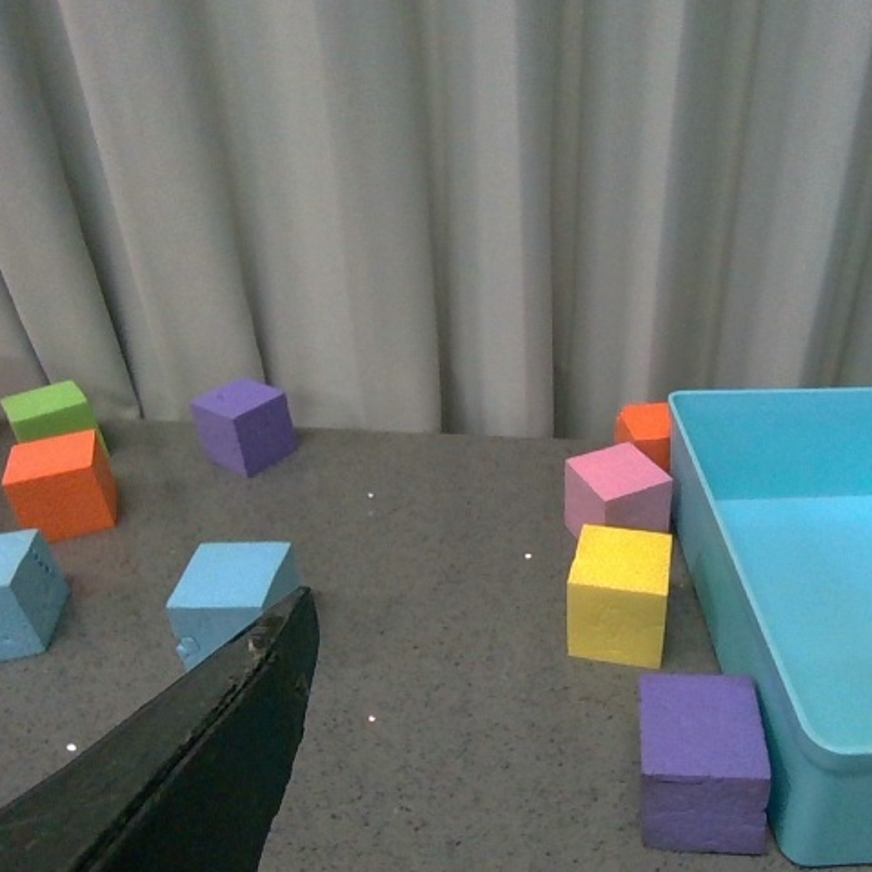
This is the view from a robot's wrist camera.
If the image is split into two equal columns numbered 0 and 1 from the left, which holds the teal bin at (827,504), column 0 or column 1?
column 1
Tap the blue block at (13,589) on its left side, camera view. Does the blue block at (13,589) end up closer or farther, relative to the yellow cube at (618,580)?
closer
